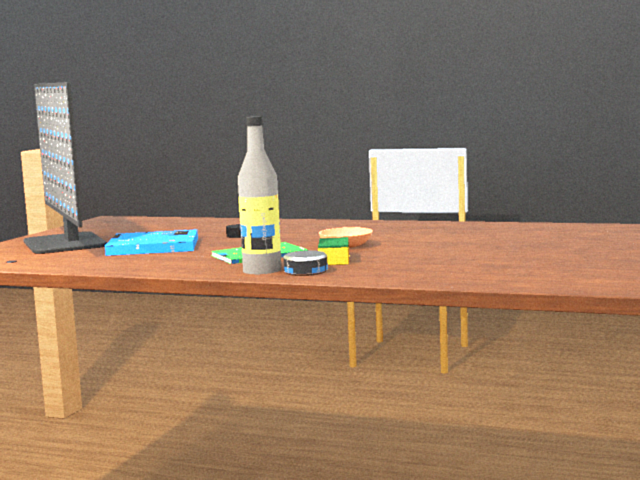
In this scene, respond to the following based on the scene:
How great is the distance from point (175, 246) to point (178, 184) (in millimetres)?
3214

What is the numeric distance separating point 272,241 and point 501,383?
2045 millimetres

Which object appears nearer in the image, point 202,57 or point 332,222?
point 332,222

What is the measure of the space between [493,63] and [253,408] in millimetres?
2107

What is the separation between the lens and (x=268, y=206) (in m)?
1.884

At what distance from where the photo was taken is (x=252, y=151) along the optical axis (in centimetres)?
188.3

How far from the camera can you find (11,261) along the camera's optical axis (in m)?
2.146

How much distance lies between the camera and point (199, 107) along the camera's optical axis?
522.6 centimetres

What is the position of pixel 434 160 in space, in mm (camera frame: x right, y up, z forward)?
(482, 335, 4134)

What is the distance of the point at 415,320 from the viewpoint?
15.418ft

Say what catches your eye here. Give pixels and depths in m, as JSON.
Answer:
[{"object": "box", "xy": [152, 242], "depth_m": 2.186}, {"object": "bottle", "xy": [259, 206], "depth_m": 1.879}]

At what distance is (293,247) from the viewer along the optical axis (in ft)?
6.964

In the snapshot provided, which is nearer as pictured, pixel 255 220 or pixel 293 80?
pixel 255 220

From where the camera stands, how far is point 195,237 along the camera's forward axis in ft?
7.452

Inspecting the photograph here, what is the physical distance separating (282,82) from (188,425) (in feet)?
7.219

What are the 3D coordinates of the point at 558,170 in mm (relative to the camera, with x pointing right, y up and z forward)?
(1126, 328, 4637)

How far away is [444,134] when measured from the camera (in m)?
4.795

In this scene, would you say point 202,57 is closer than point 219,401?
No
